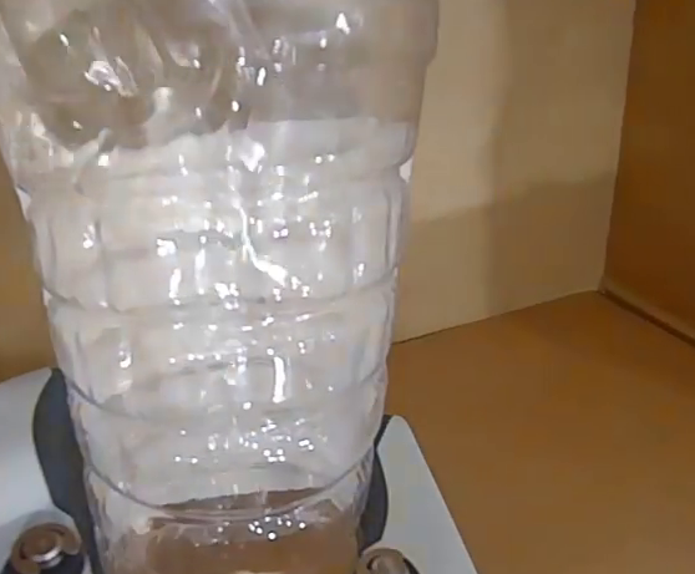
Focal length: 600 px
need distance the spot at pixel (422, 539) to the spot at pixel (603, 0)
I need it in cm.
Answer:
22.4
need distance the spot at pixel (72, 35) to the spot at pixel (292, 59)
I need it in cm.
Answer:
2.7
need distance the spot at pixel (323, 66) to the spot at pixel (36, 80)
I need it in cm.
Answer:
3.6
